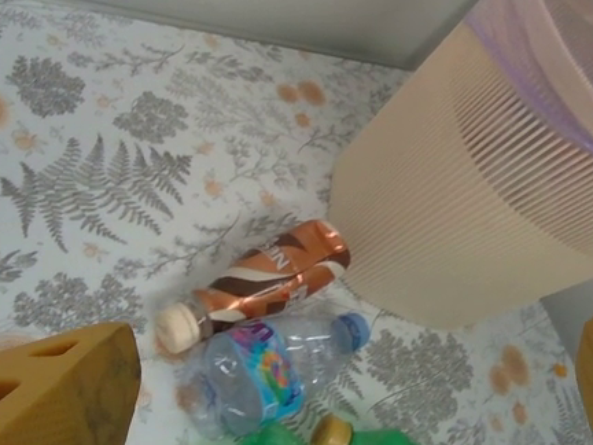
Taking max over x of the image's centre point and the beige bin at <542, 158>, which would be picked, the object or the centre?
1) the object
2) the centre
1
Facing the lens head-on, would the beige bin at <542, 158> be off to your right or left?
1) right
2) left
2
